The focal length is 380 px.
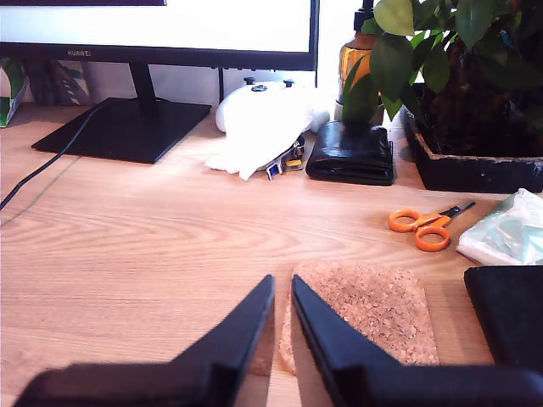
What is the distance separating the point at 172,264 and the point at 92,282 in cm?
6.2

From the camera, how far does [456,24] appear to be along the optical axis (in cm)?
30.0

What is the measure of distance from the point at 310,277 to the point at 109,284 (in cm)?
15.9

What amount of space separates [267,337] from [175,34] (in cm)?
38.5

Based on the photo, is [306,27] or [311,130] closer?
[306,27]

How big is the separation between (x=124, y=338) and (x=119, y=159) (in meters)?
0.273

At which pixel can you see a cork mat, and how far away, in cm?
[373,314], 26.5 cm

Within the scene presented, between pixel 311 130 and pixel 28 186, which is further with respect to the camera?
pixel 311 130

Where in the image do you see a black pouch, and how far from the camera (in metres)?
[351,152], 0.419 metres

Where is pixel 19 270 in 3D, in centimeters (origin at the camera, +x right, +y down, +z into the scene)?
(-21.6, 5.6, 32.5)

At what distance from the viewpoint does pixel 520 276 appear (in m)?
0.260

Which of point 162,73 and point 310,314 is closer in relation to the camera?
point 310,314

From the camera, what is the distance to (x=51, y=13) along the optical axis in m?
0.432

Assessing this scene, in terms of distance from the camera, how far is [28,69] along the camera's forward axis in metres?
0.606

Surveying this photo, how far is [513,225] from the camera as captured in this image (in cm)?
31.0

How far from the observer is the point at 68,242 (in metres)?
0.351

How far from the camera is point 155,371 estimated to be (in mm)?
56

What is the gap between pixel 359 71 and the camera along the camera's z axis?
0.450 metres

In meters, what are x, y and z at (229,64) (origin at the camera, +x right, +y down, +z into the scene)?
(-0.050, -0.147, 0.408)
